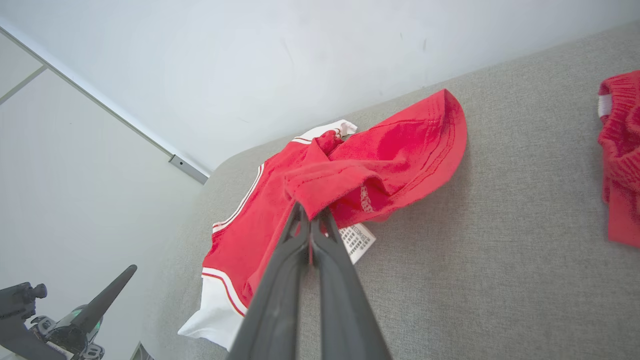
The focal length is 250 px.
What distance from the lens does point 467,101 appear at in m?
0.301

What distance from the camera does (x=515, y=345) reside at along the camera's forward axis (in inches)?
6.08

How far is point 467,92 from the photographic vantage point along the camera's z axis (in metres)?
0.314

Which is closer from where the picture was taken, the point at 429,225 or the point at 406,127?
the point at 429,225

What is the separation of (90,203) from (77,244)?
0.148 metres

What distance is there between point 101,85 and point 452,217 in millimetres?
1168

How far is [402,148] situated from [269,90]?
1.616 ft

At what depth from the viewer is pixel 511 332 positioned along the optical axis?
15.9 cm

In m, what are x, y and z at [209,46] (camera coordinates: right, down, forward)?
(-0.276, -0.335, 0.616)

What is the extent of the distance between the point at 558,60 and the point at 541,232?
22.7cm

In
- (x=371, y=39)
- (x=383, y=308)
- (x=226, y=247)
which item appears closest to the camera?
(x=383, y=308)

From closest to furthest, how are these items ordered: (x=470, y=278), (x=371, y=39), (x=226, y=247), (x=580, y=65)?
(x=470, y=278) < (x=580, y=65) < (x=226, y=247) < (x=371, y=39)

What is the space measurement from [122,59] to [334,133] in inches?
32.40

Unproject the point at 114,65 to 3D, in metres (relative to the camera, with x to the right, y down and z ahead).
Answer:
(-0.683, -0.379, 0.794)

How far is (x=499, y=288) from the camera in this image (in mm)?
175

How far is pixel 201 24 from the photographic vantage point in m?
0.570

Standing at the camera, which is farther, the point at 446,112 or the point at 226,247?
the point at 226,247

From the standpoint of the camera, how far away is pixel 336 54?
52.1 cm

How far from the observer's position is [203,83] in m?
0.732

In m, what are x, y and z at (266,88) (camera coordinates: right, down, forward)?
(-0.141, -0.244, 0.665)

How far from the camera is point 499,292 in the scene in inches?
6.84

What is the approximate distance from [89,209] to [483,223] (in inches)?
46.09

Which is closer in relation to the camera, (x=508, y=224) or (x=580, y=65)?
(x=508, y=224)
